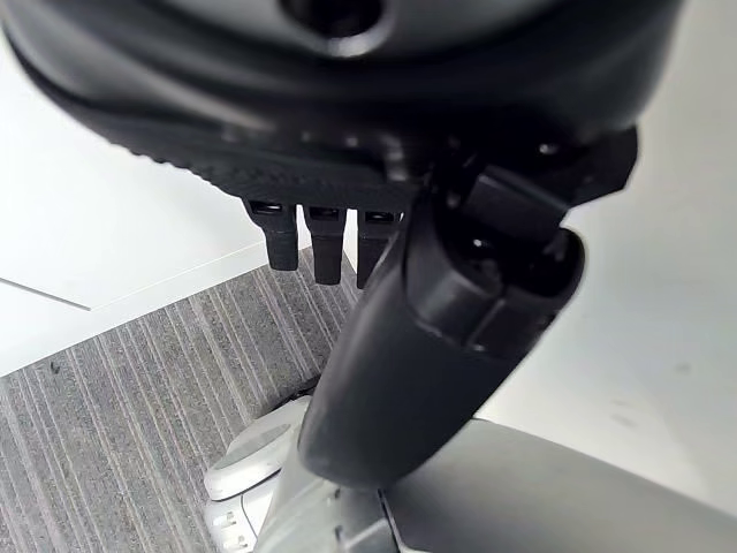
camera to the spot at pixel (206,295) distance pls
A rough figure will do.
roughly 64 cm
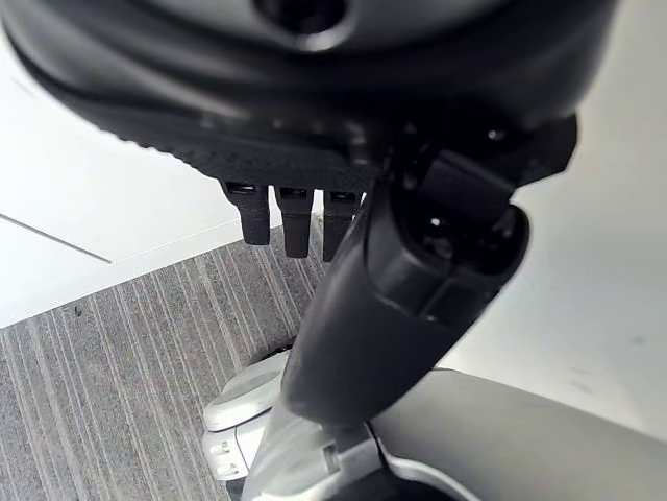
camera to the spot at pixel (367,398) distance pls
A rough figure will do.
roughly 7 cm
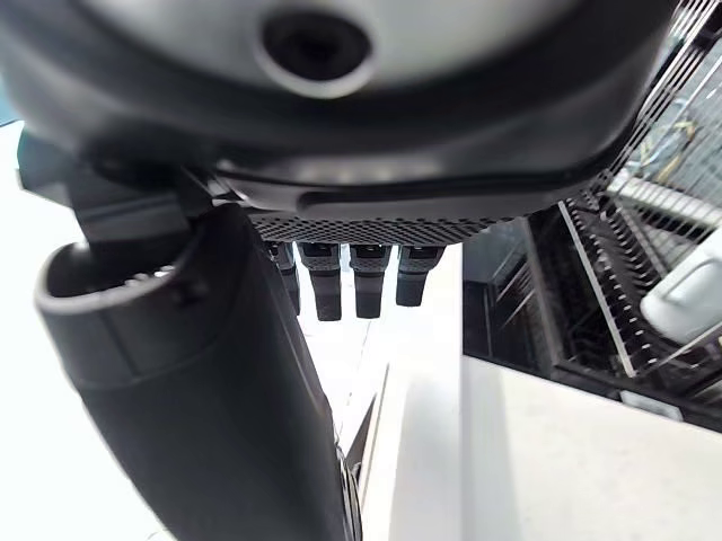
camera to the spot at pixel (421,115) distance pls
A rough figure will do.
roughly 5 cm
